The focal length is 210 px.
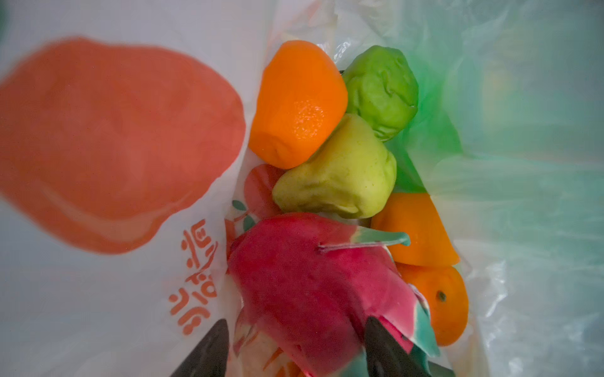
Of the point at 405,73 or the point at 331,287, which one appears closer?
the point at 331,287

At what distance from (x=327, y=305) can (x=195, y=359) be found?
0.174ft

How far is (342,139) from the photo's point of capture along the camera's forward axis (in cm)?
12.7

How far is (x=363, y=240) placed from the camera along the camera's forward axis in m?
0.104

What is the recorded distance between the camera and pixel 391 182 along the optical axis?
0.434ft

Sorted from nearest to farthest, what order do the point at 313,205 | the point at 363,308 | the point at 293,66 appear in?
the point at 363,308
the point at 293,66
the point at 313,205

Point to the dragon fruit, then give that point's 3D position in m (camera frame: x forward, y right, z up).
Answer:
[310, 280], at (0.097, 0.008, -0.032)

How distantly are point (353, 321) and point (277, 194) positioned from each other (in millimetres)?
86

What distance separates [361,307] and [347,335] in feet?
0.038

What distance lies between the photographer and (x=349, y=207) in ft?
0.426

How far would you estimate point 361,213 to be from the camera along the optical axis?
131 mm

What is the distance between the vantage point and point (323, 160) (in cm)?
12.7

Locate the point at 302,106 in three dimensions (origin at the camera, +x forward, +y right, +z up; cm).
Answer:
(11.2, 0.4, 4.9)

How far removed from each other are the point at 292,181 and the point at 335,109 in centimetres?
4.8

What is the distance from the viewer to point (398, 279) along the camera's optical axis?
10.1cm

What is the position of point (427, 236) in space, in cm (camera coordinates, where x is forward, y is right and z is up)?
(13.3, 8.4, -1.8)

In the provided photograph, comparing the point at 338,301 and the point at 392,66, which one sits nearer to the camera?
the point at 338,301

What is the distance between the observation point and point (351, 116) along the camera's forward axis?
13.5 centimetres
